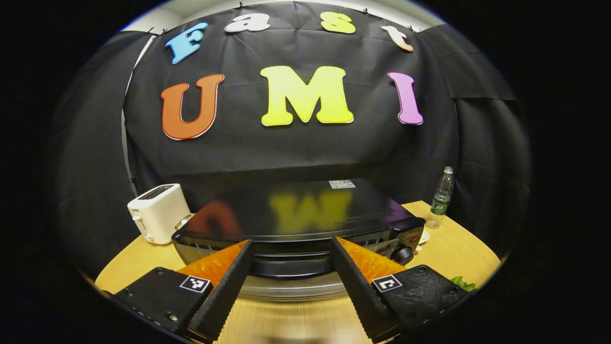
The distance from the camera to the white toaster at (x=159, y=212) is 27.4 cm.
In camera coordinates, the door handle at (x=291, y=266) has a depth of 13.4 cm.
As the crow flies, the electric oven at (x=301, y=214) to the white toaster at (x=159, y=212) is 36.7 cm.
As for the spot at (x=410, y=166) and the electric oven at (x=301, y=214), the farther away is the spot at (x=410, y=166).
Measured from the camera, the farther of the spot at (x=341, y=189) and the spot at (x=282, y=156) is the spot at (x=282, y=156).
